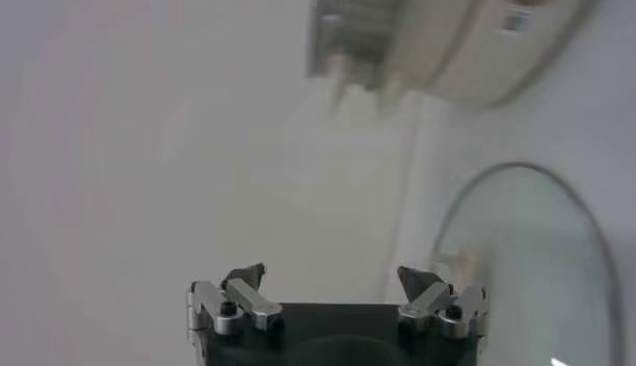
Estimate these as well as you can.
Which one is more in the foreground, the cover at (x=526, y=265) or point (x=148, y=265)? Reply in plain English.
The cover at (x=526, y=265) is closest.
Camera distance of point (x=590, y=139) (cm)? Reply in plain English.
Approximately 25.3 cm.
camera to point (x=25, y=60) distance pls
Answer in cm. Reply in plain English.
About 68.0 cm.
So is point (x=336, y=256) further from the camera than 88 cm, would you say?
Nope.
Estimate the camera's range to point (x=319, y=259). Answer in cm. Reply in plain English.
I'd say 65.0 cm.
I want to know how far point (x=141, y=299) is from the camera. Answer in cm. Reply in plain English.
Roughly 65.2 cm from the viewpoint.
